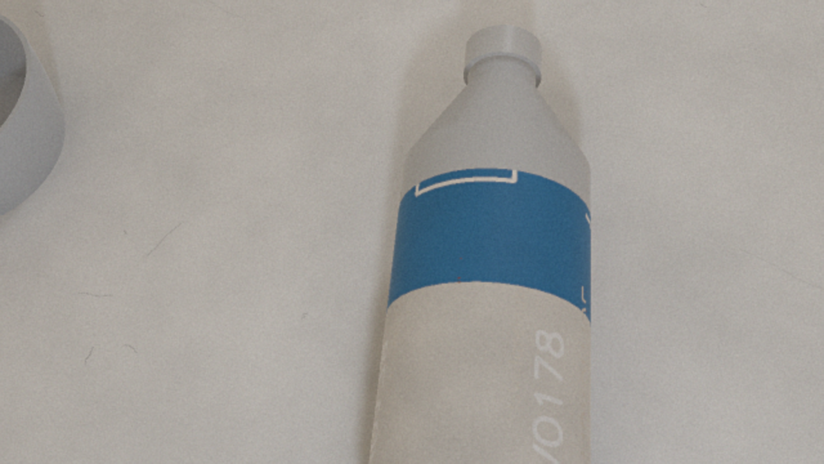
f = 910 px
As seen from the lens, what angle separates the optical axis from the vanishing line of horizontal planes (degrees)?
60

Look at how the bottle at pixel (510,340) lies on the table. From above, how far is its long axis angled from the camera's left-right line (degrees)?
85

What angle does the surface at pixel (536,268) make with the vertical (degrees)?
61

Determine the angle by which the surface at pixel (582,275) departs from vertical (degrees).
22

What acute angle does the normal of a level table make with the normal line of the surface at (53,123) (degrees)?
80

